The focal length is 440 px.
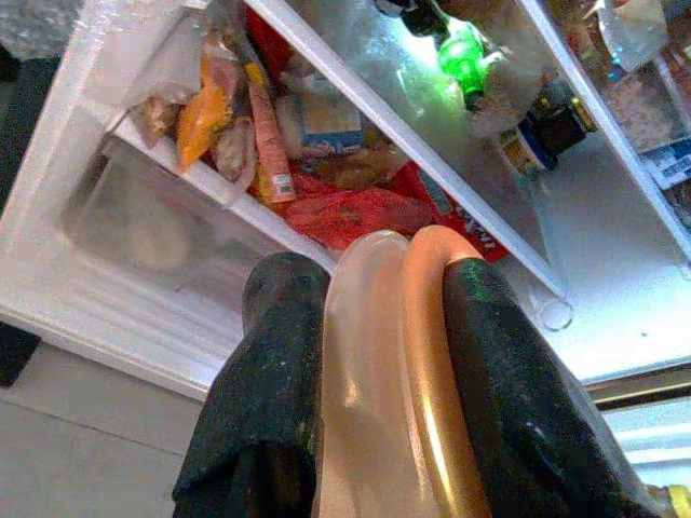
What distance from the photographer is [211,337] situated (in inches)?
29.29

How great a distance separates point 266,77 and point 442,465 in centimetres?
55.2

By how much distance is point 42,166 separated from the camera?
1.186 feet

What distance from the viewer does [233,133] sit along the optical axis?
0.512 meters

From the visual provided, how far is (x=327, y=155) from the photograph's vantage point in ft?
1.907

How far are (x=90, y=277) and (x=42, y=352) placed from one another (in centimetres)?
12.9

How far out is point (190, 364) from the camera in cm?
70.7

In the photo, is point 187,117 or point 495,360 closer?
point 495,360

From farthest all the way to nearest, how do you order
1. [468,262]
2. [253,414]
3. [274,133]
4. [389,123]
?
[274,133] → [389,123] → [468,262] → [253,414]

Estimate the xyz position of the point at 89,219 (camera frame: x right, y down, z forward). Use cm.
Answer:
(-36.0, -5.5, 60.8)

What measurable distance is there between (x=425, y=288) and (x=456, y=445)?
3.1 centimetres

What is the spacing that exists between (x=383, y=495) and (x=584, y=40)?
383 millimetres

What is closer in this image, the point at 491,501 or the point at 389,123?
the point at 491,501

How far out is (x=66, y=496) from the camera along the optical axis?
607 millimetres

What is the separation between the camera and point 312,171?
0.587 meters

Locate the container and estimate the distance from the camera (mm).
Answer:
(390, 366), 78 mm

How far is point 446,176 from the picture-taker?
46.7cm

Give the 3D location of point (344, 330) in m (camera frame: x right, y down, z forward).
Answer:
(-0.001, 0.014, 0.084)
